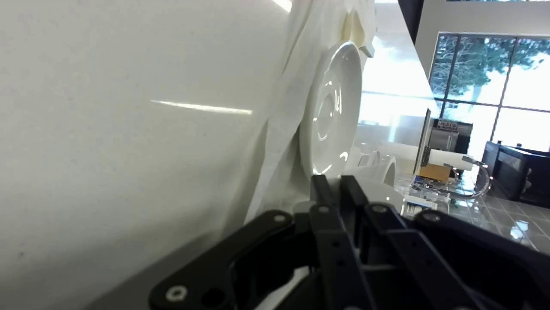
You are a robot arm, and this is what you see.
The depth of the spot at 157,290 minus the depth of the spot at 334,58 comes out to -5.2 in.
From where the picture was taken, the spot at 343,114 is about 10.9 in away.
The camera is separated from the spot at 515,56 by 172.4 in.
